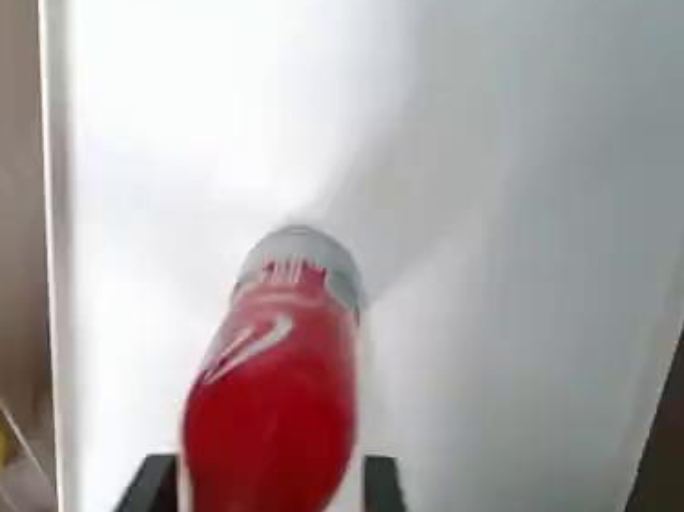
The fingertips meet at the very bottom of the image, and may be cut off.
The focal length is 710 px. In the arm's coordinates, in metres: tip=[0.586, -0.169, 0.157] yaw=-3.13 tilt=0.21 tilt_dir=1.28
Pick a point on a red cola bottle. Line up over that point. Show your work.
Red cola bottle: pixel (272, 399)
Spot straight below the gripper: (272, 492)
Offset right in the image ≈ -0.002 m
Offset up in the image ≈ 0.011 m
Image right, in the arm's axes = (cos(yaw), sin(yaw)) = (cos(-3.13), sin(-3.13)) = (-1.000, -0.012)
Image up, in the arm's axes = (-sin(yaw), cos(yaw)) = (0.012, -1.000)
Move = offset right · image right + offset up · image up = -0.002 · (-1.000, -0.012) + 0.011 · (0.012, -1.000) = (0.002, -0.011) m
Goal = tip + move = (0.586, -0.169) + (0.002, -0.011) = (0.588, -0.180) m
Distance to move = √(0.002² + (-0.011)²) = 0.011 m
Lined up before the move (within 0.02 m)? 0.011 < 0.02, so yes
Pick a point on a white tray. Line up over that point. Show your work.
White tray: pixel (544, 90)
Spot straight below the gripper: (272, 492)
Offset right in the image ≈ 0.087 m
Offset up in the image ≈ 0.073 m
Image right, in the arm's axes = (cos(yaw), sin(yaw)) = (cos(-3.13), sin(-3.13)) = (-1.000, -0.012)
Image up, in the arm's axes = (-sin(yaw), cos(yaw)) = (0.012, -1.000)
Move = offset right · image right + offset up · image up = 0.087 · (-1.000, -0.012) + 0.073 · (0.012, -1.000) = (-0.086, -0.074) m
Goal = tip + move = (0.586, -0.169) + (-0.086, -0.074) = (0.500, -0.243) m
Distance to move = √((-0.086)² + (-0.074)²) = 0.113 m
Lined up before the move (within 0.02 m)? 0.113 ≥ 0.02, so no
